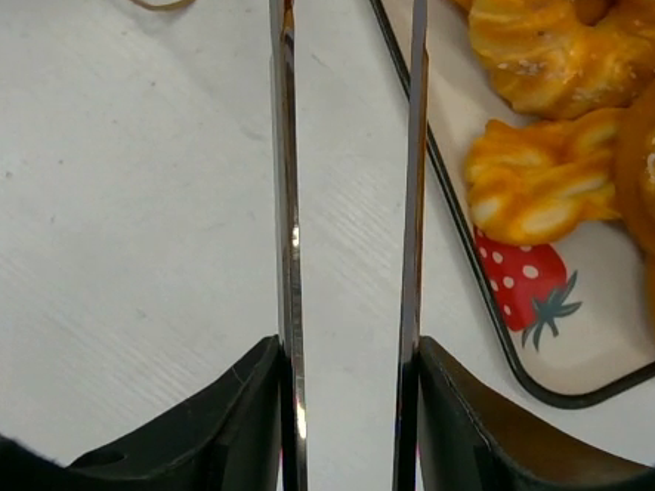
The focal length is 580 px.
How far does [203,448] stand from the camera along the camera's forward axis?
0.078m

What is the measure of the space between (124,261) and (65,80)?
0.105 m

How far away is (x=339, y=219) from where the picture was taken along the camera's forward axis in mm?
341

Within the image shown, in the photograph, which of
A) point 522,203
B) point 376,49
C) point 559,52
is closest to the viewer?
point 559,52

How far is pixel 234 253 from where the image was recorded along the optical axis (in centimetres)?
33.5

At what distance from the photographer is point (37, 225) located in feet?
1.068

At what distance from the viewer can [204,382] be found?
33.1 cm

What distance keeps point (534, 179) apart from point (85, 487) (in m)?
0.308

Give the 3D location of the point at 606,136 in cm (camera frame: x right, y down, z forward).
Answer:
(15.1, -5.9, 30.8)

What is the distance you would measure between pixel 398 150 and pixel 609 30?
130 millimetres

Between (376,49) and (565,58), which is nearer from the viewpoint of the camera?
(565,58)

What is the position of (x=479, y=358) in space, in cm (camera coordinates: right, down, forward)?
(9.2, 6.8, 34.6)

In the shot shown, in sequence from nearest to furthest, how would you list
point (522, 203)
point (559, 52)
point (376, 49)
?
point (559, 52) → point (522, 203) → point (376, 49)

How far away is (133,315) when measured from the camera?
32.9cm

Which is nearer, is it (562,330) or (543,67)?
(543,67)

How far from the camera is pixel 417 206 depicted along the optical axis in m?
0.344

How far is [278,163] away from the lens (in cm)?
33.8

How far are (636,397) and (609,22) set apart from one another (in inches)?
8.82

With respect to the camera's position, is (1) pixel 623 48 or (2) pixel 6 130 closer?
(1) pixel 623 48

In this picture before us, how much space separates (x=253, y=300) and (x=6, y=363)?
13.8 cm

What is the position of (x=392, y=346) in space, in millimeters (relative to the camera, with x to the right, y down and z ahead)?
(39, 60, 341)

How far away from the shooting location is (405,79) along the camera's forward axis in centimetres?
34.1

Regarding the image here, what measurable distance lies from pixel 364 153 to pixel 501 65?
90 millimetres
